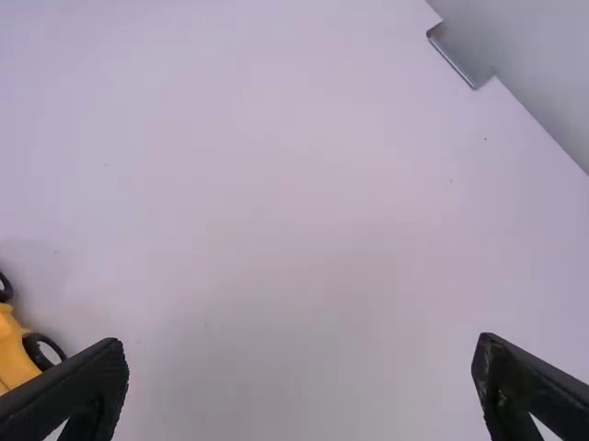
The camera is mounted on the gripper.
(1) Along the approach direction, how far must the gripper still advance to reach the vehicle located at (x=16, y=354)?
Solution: 4.4 cm
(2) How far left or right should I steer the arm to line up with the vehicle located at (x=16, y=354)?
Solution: 12.2 cm left
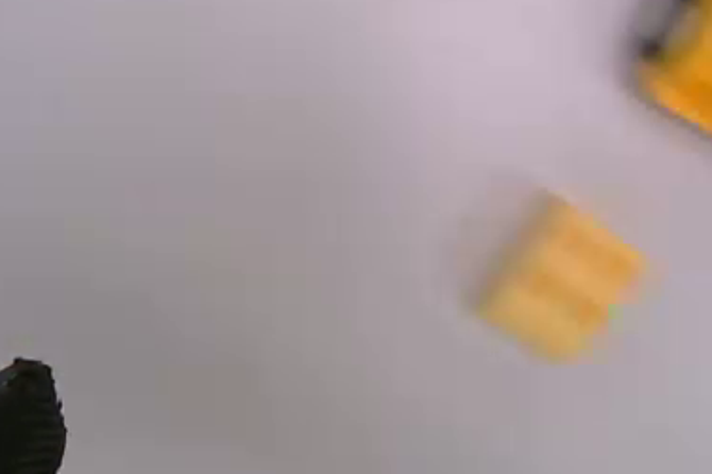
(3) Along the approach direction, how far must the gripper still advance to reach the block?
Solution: 11.6 cm
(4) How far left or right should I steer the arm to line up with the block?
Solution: 4.6 cm right
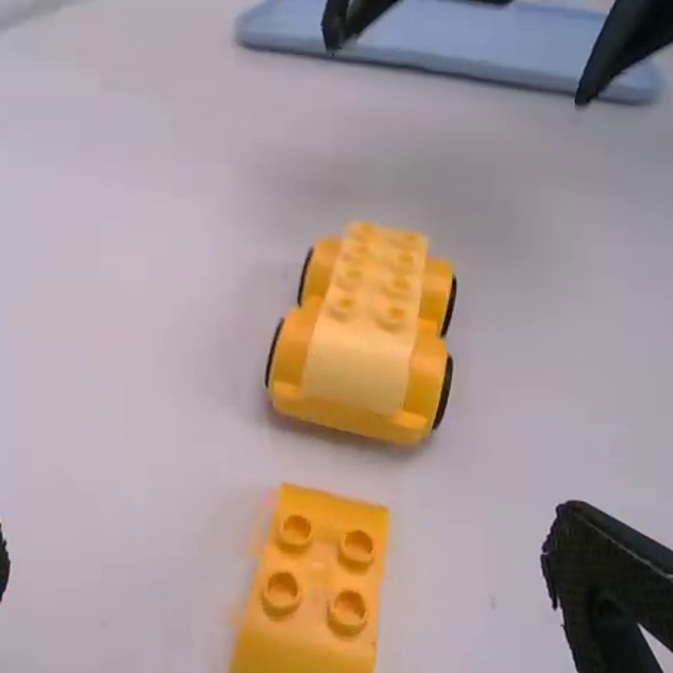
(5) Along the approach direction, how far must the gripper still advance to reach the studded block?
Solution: 2.6 cm
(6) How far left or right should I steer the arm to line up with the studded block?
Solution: 0.9 cm right
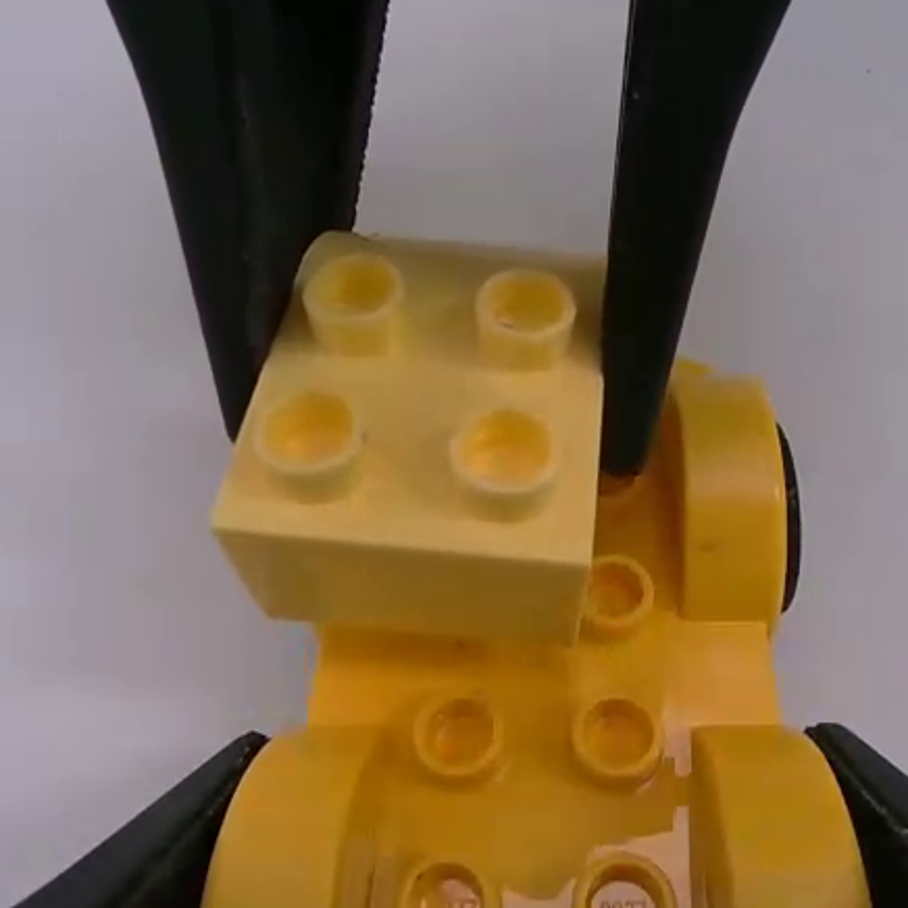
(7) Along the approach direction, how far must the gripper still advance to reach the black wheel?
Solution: 1.5 cm
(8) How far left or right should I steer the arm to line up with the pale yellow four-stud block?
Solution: 1.1 cm left
